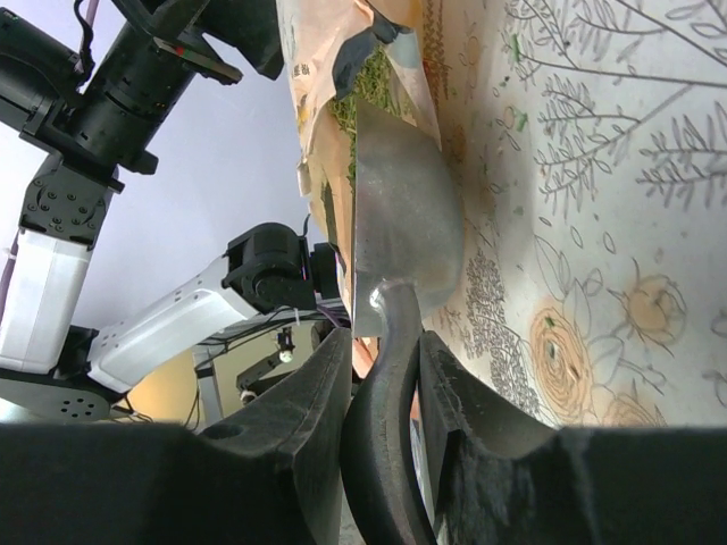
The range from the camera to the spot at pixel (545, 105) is 14.8 cm.
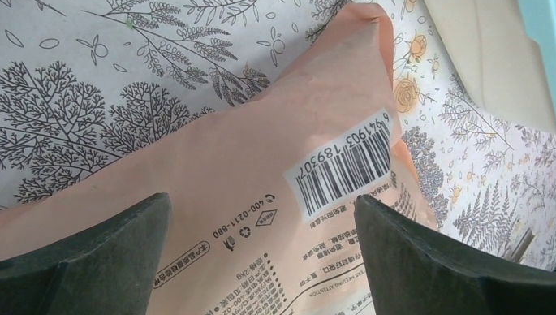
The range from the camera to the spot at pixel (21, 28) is 13.7 cm.
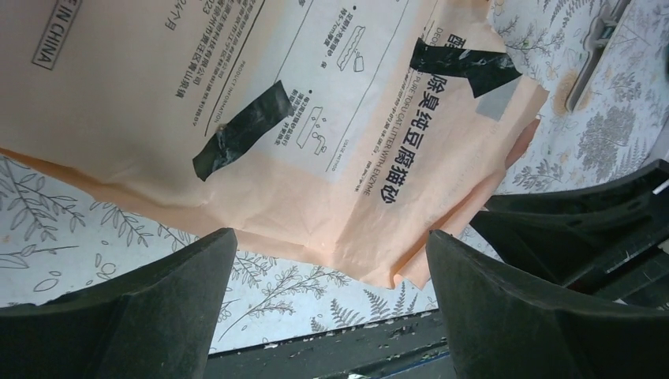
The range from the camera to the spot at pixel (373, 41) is 20.1 cm.
